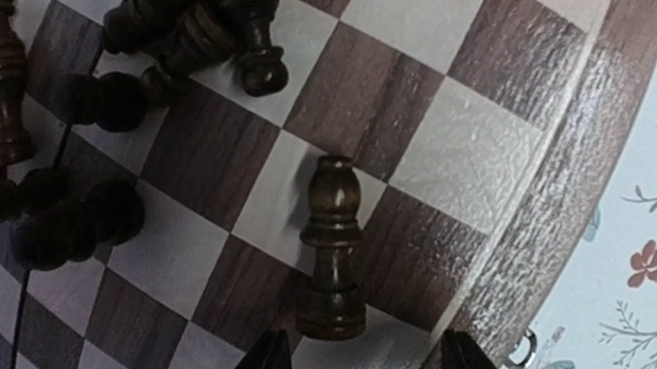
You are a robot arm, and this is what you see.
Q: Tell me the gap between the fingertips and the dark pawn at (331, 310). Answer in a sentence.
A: The distance from the fingertips to the dark pawn at (331, 310) is 0.015 m.
